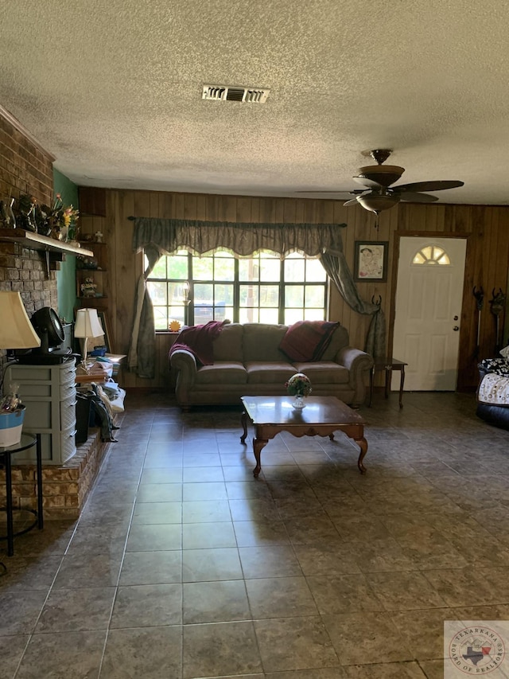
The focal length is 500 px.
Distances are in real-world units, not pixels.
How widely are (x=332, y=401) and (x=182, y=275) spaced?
2.82m

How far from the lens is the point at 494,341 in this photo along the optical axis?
670cm

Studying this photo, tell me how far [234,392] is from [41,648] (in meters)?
3.54

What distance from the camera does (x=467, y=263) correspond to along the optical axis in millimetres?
6543

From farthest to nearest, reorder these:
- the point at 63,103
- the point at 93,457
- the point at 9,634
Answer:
the point at 93,457
the point at 63,103
the point at 9,634

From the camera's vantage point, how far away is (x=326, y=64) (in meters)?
2.34

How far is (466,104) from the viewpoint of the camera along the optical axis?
2840 mm

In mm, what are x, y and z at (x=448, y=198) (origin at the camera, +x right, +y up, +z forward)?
(2363, 1718, 6055)

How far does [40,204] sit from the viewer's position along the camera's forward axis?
3.90 metres

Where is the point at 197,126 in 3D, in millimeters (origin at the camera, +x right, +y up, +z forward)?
(-388, 1455, 3387)

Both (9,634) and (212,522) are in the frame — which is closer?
(9,634)

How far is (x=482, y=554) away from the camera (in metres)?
2.72

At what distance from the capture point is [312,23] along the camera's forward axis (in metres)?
1.98

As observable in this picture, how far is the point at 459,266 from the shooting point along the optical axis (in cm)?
654

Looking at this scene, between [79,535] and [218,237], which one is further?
[218,237]

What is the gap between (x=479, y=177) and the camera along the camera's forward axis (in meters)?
4.87

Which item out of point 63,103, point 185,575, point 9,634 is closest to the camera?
point 9,634

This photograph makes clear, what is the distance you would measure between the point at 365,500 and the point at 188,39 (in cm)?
287

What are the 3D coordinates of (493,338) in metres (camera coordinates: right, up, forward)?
(3.23, 0.01, 6.70)

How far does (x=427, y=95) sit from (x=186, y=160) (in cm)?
230

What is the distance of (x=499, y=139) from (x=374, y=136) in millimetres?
912

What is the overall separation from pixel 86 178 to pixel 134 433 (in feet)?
9.10

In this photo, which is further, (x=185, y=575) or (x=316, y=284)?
(x=316, y=284)
